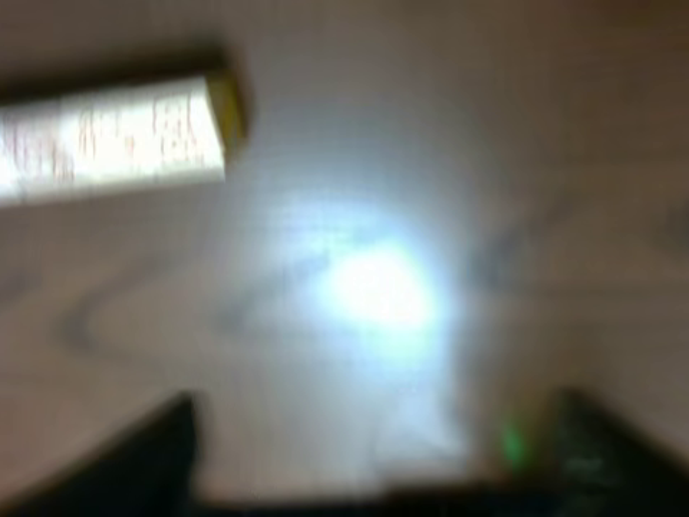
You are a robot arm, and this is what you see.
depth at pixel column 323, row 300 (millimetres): 245
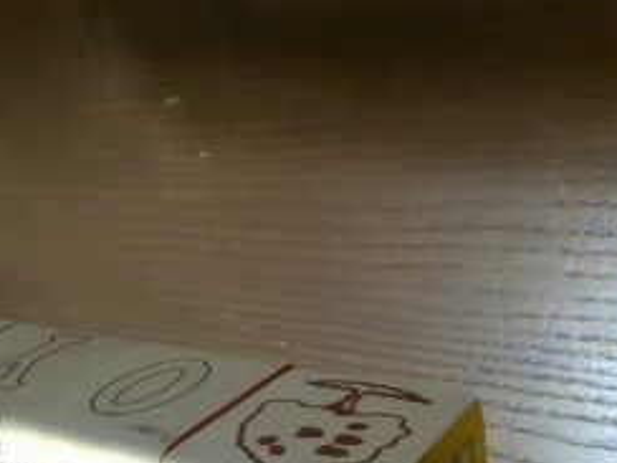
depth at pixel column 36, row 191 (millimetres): 283
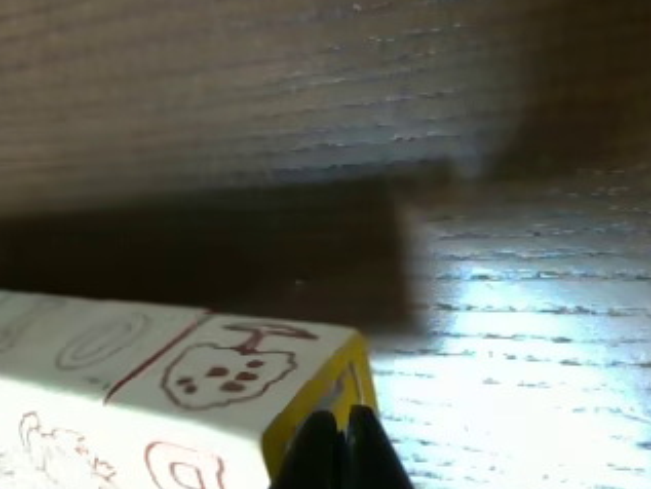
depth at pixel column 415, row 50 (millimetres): 115
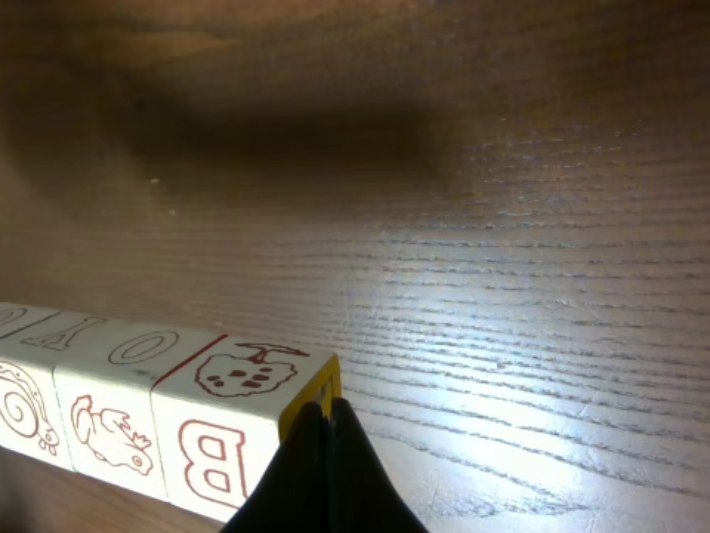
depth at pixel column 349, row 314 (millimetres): 197
